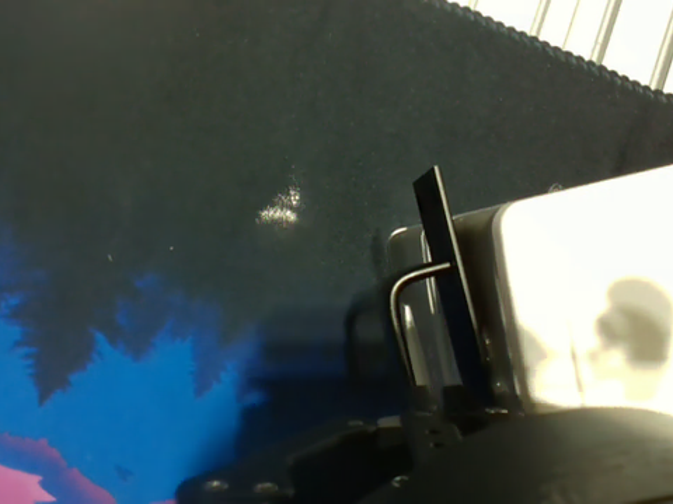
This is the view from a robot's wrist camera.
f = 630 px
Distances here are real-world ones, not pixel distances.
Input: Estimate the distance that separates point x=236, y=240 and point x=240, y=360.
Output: Roughly 73 millimetres.
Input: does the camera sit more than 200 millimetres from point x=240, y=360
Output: Yes.
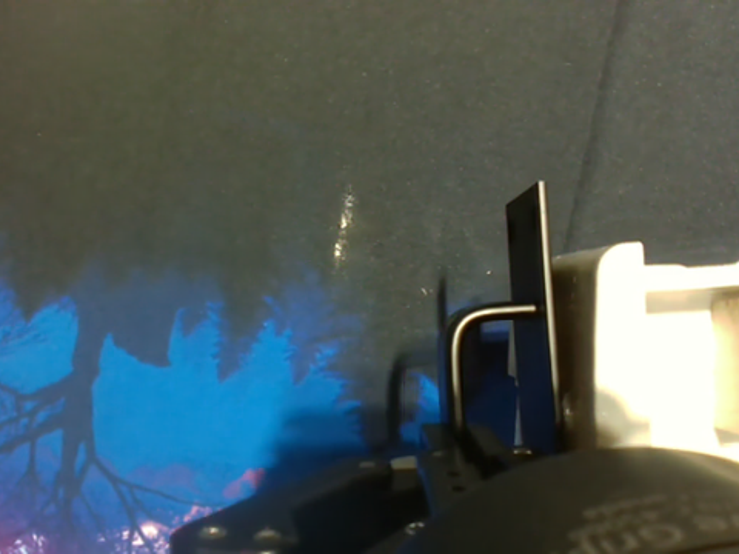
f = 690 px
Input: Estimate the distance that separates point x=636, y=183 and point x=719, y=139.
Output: Roughly 51 millimetres.
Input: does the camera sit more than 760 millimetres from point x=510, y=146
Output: No.
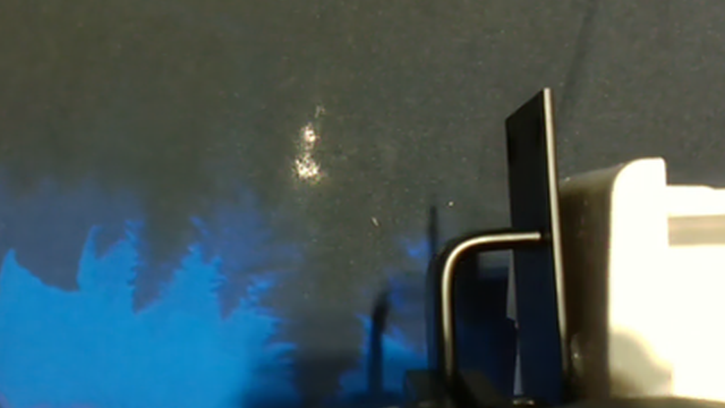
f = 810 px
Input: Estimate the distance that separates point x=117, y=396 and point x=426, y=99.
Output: Roughly 196 millimetres.
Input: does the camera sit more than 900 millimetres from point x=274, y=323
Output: No.
